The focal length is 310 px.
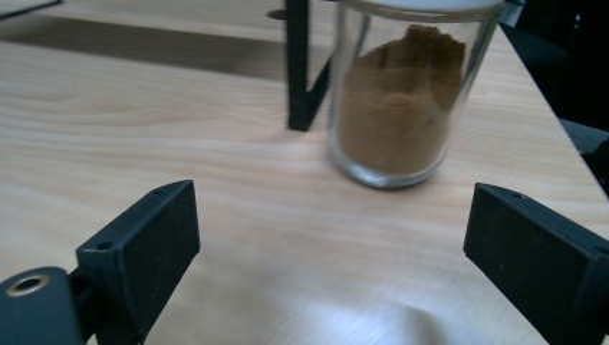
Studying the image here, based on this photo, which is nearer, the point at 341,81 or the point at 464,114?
the point at 341,81

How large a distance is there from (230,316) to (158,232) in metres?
0.080

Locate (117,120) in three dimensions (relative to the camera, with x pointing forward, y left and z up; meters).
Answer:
(0.254, 0.153, 0.043)

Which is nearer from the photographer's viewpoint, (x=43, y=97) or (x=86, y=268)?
(x=86, y=268)

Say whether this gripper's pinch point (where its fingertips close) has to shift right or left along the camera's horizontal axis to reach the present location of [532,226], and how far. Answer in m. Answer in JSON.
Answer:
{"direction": "right", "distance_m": 0.047}

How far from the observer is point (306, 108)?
0.790 feet

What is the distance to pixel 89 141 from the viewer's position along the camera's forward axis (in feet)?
0.761

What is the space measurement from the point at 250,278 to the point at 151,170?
0.109 m

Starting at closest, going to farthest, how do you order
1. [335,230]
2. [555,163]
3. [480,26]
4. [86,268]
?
[86,268] < [480,26] < [335,230] < [555,163]

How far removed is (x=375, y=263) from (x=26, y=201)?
0.206 meters

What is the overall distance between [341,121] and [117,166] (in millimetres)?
153

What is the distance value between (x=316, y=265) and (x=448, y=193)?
10.1 cm

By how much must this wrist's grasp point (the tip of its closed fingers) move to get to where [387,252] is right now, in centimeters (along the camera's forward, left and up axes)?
(5.2, -3.5, -3.6)

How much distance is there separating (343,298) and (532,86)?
0.314 m

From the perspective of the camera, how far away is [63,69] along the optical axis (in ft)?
1.071

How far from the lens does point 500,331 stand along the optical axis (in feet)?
0.442

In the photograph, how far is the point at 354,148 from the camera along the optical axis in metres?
0.192

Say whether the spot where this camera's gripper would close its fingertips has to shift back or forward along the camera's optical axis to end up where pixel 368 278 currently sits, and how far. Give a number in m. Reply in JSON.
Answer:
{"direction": "forward", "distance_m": 0.040}

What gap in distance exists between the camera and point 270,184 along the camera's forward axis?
20.1 cm

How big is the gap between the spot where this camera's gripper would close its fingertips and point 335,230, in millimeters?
68

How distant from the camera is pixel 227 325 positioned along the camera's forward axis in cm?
13.4

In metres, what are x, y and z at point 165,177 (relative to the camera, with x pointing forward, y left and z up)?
(0.204, 0.090, -0.004)

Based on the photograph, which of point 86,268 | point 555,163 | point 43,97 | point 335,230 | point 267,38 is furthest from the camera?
point 267,38

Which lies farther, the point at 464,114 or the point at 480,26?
the point at 464,114

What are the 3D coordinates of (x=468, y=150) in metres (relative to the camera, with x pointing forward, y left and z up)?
(0.234, -0.124, 0.016)

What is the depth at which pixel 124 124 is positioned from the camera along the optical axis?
0.249 m

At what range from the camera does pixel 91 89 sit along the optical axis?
29.3cm
